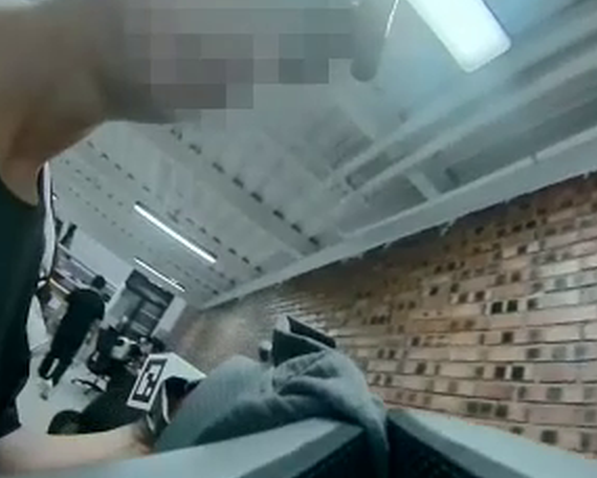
> does the camera sit more than 50 centimeters from the spot at (522, 242)
(yes/no)
yes
> Which is the more faraway one, the spot at (520, 256) or the spot at (422, 265)?
That's the spot at (422, 265).
> Distance from the spot at (411, 315) to the spot at (543, 131)?
It's about 115 centimeters.
> How far is the spot at (432, 204) from me, looking through this camera?
Looks like 146 centimeters.
> Work out how far the spot at (543, 131) is from the camera's viewpoint.
123 centimeters, roughly.
